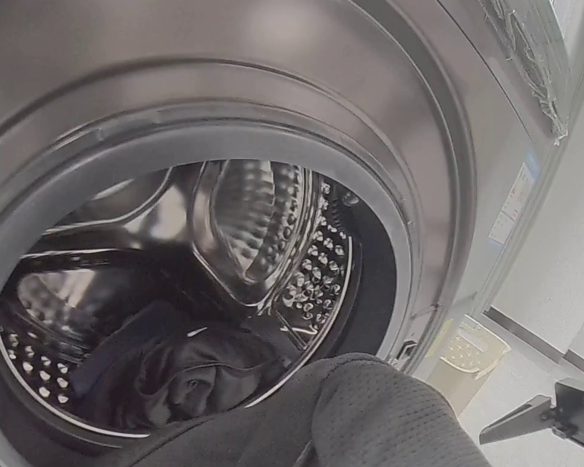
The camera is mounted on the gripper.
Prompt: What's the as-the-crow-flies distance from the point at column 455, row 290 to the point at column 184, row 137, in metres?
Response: 0.281 metres

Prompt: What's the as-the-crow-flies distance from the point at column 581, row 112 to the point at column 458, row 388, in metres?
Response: 2.380 metres

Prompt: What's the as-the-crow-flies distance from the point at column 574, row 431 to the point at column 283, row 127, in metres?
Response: 0.297 metres

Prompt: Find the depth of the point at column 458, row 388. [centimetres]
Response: 55.2 centimetres

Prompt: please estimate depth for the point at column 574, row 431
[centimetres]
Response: 15.1 centimetres

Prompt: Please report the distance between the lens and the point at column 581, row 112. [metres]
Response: 1.631 metres

